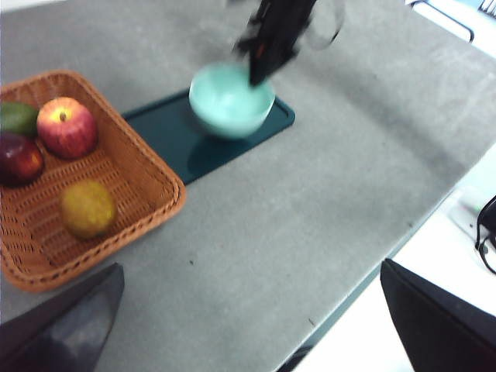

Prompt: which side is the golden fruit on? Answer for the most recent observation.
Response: Left

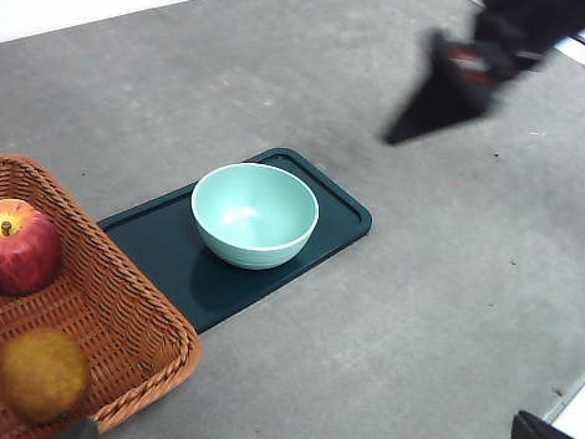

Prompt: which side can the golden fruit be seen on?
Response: Left

